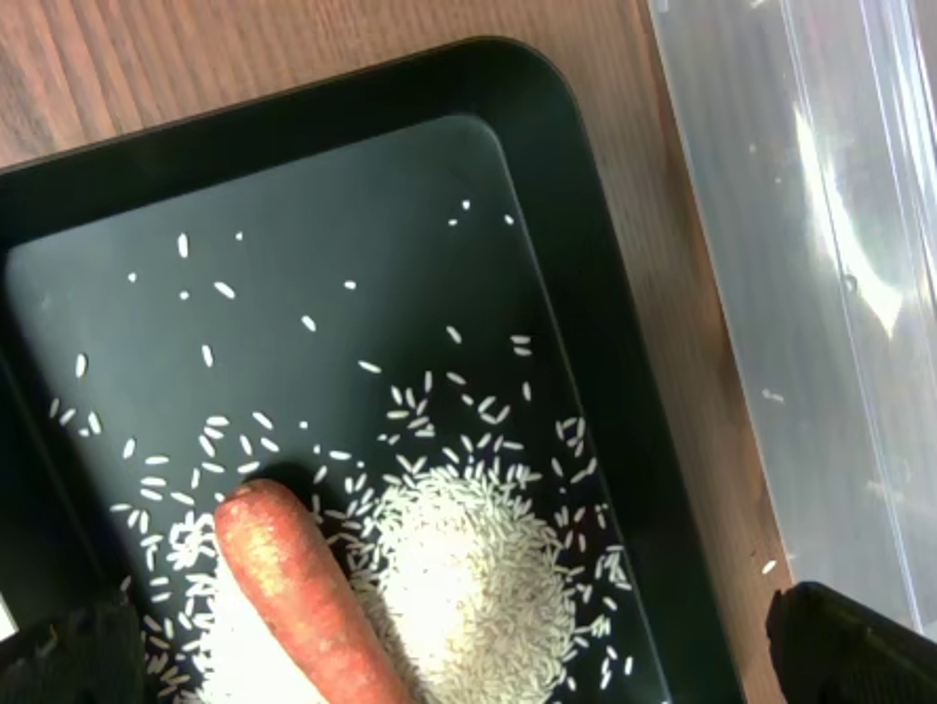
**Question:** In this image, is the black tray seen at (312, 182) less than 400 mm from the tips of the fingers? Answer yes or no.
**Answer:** Yes.

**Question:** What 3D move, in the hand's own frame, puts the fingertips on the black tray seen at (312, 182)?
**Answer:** Left: 43 mm; up: 34 mm; forward: 149 mm.

